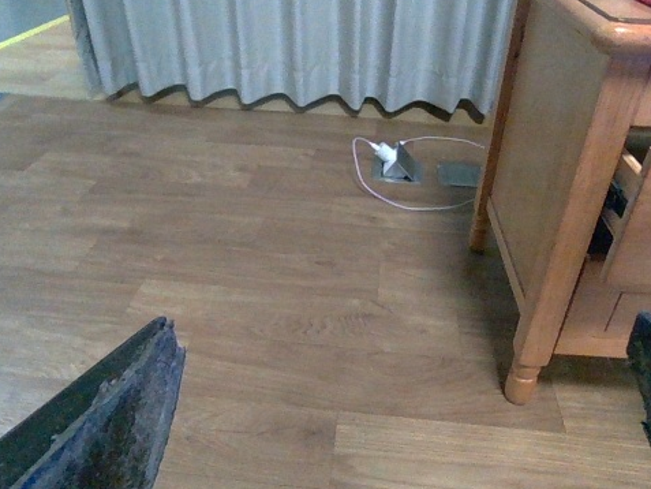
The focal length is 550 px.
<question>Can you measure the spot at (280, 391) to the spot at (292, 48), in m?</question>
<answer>1.06 metres</answer>
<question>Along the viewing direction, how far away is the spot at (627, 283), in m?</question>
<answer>0.58 metres</answer>
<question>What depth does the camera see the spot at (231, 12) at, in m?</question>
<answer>1.47 metres</answer>
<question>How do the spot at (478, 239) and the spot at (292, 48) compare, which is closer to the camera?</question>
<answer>the spot at (478, 239)</answer>
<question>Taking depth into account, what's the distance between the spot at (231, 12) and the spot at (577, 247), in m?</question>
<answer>1.22 metres</answer>
